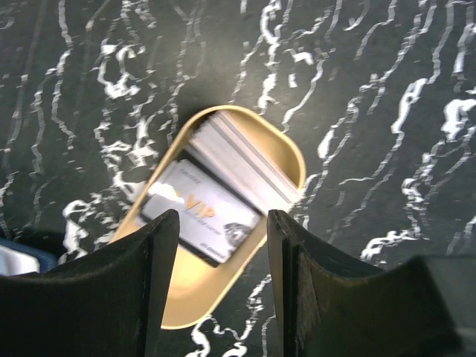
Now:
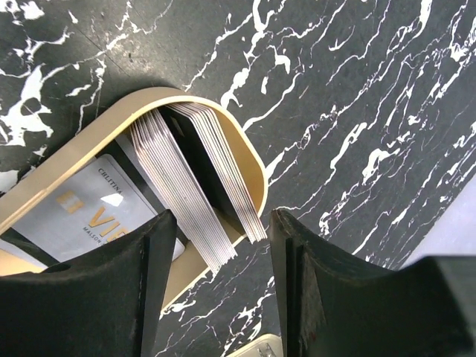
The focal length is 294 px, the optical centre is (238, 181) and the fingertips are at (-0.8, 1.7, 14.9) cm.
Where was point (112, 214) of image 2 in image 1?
[199, 198]
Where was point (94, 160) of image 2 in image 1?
[176, 164]
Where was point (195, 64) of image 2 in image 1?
[231, 85]
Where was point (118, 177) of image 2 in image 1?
[195, 172]
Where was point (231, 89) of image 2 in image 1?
[264, 93]
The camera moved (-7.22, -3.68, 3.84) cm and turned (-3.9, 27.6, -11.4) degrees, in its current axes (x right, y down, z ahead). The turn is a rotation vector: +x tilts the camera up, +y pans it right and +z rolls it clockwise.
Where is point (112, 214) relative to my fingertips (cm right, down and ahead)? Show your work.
Match in image 1: (199, 198)
Lens distortion: small
Corrected for the turn = (199, 198) rotated by (3.9, -27.6, 11.4) degrees = (31, 153)
Disparity in x = 31 − 112 = -81 px
Pixels from centre = 31 − 238 = -207 px
Depth = (focal length × move right − pixels from centre × move ahead) ÷ disparity = (294 × (-7.22) − (-207) × 3.84) ÷ (-81) = (-2122.68 − (-794.88)) ÷ (-81) = -1327.8 ÷ (-81) = 16.4 cm
Right of the camera = (x − centre x) × depth ÷ focal length = (112 − 238) × 16.4 ÷ 294 = -7.0 cm
Down from the camera = (y − centre y) × depth ÷ focal length = (214 − 181) × 16.4 ÷ 294 = 1.8 cm
From the fingertips = (right, down, depth) − fingertips = (-7.0, 1.8, 16.4) − (-0.8, 1.7, 14.9) = (-6.2, 0.1, 1.5) cm
Is that point where the fingertips would close? no
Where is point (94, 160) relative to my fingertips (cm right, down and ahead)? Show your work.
Match in image 1: (176, 164)
Lens distortion: small
Corrected for the turn = (176, 164) rotated by (3.9, -27.6, 11.4) degrees = (4, 104)
Disparity in x = 4 − 94 = -90 px
Pixels from centre = 4 − 238 = -234 px
Depth = (focal length × move right − pixels from centre × move ahead) ÷ disparity = (294 × (-7.22) − (-234) × 3.84) ÷ (-90) = (-2122.68 − (-898.56)) ÷ (-90) = -1224.12 ÷ (-90) = 13.6 cm
Right of the camera = (x − centre x) × depth ÷ focal length = (94 − 238) × 13.6 ÷ 294 = -6.7 cm
Down from the camera = (y − centre y) × depth ÷ focal length = (160 − 181) × 13.6 ÷ 294 = -1.0 cm
From the fingertips = (right, down, depth) − fingertips = (-6.7, -1.0, 13.6) − (-0.8, 1.7, 14.9) = (-5.9, -2.7, -1.3) cm
Is that point where the fingertips would close? no
